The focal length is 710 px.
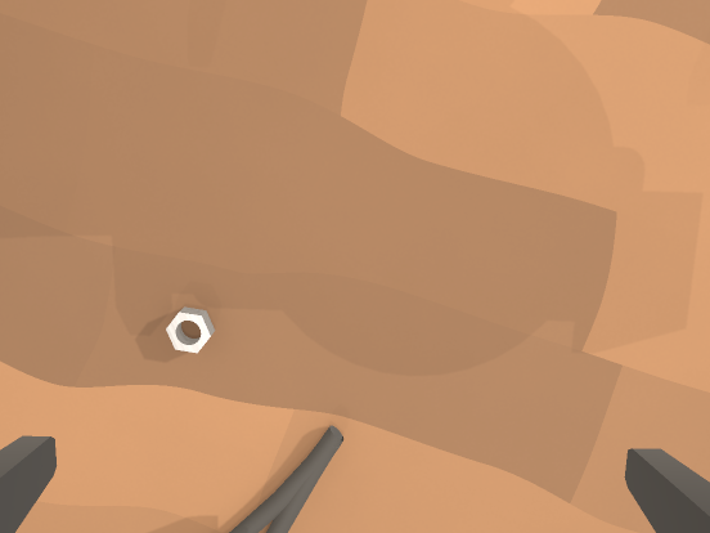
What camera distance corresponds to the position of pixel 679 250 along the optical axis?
168 mm

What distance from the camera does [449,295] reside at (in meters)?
0.172

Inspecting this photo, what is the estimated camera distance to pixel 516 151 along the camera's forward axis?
0.538 ft

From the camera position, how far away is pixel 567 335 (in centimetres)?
17.3

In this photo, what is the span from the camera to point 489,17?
0.519 feet

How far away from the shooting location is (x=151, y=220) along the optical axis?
170mm

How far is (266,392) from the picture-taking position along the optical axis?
17.8cm

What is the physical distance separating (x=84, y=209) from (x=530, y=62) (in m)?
0.110

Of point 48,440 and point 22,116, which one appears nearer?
point 48,440

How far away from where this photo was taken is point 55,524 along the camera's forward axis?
188 millimetres

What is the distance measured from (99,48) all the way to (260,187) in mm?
49

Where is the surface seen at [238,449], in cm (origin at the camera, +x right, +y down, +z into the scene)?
(-3.0, 4.7, 18.2)

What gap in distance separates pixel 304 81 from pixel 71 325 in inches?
3.31

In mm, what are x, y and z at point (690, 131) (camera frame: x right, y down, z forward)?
(76, -30, 162)

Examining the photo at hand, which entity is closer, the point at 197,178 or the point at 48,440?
the point at 48,440

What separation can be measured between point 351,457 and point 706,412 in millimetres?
88
